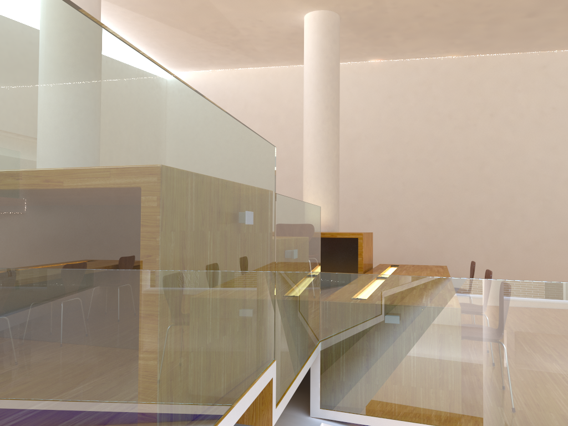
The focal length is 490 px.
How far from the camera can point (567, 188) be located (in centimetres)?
644

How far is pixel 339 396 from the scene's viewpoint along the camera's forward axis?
2.74 meters

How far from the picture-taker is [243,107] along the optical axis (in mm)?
7812

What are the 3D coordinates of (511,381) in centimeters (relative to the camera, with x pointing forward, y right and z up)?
(243, 112, -83)

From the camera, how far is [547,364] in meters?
2.38

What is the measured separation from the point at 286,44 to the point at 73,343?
6.60 meters

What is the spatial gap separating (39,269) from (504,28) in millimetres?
6549

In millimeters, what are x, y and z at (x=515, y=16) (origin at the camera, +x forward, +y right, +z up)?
(5656, 2656, 2261)

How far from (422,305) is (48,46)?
235cm

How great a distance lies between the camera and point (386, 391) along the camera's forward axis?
265cm

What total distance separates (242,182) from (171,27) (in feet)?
18.2

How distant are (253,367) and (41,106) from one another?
1.10 m

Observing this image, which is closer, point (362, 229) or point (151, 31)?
point (151, 31)

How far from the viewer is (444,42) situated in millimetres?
6472

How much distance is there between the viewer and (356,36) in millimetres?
6382

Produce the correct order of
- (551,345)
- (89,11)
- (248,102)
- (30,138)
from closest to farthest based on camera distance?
1. (30,138)
2. (551,345)
3. (89,11)
4. (248,102)

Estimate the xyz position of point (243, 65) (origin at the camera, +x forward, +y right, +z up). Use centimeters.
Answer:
(766, -63, 230)

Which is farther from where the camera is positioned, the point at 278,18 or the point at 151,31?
the point at 151,31

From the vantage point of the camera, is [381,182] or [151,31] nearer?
[151,31]

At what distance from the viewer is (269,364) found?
5.53 ft

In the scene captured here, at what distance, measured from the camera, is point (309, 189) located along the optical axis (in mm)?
5670

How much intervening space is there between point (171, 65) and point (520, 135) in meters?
5.28

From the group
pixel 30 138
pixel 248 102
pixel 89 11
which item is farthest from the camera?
pixel 248 102
